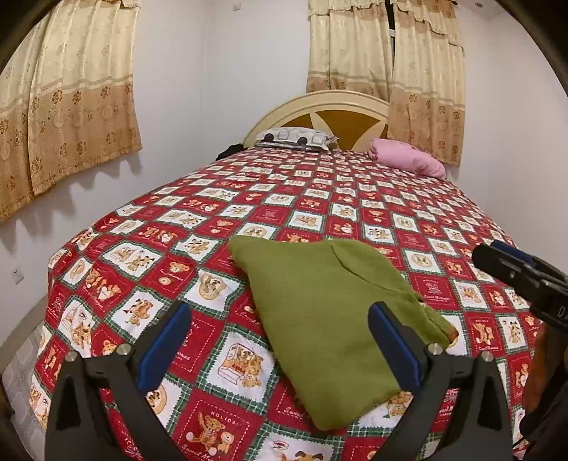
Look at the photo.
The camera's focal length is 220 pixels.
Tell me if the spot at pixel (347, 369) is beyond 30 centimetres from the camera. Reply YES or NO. NO
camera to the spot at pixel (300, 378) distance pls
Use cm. I'd estimate 17.5 centimetres.
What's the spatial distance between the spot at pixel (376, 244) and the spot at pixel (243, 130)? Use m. About 1.934 metres.
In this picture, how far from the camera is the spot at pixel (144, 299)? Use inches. Close to 11.1 inches.
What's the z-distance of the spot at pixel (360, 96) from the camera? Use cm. It's 143.3 centimetres away.
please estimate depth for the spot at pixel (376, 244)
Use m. 0.441 metres.
